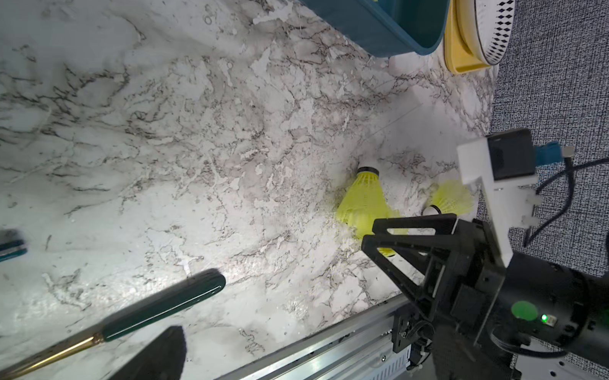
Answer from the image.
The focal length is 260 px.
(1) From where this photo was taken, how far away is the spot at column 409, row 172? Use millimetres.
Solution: about 398 millimetres
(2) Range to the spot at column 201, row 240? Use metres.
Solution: about 0.206 metres
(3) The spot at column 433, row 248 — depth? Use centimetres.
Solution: about 20.3 centimetres
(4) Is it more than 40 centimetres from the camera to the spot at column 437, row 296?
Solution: no
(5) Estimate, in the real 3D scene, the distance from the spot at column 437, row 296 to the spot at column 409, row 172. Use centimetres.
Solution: about 23.7 centimetres
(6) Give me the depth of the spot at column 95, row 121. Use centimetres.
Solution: about 15.6 centimetres
